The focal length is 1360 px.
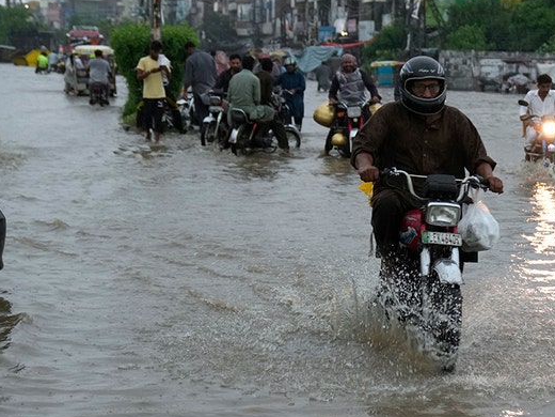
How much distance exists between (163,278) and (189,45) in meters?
16.4

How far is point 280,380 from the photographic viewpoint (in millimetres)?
6609

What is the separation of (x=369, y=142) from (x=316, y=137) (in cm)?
1956

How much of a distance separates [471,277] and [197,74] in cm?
1522

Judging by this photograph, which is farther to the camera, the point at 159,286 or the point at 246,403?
the point at 159,286

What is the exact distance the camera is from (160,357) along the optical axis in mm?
7107

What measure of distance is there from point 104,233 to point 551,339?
18.0ft

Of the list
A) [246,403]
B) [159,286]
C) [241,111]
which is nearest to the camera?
[246,403]

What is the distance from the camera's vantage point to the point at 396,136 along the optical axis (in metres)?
7.25

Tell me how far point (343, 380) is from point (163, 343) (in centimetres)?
128

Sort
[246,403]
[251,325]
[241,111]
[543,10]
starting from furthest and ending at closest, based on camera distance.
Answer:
[543,10] > [241,111] > [251,325] > [246,403]

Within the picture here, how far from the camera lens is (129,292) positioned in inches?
360

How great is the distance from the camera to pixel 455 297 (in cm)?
665

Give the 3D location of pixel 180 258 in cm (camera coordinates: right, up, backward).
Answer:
(-75, -39, -1065)

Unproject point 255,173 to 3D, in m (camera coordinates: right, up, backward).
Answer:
(-0.29, 0.46, -18.25)

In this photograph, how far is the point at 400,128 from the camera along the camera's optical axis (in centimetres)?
725

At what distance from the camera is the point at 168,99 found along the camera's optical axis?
82.5 feet

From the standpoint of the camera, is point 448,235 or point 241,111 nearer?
point 448,235

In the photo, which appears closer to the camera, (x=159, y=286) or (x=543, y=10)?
(x=159, y=286)

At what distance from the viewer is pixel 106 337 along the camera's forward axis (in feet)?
25.2

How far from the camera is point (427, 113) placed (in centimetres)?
717

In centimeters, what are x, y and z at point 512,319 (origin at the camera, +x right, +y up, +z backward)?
(142, -67, -816)

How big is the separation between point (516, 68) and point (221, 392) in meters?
68.7
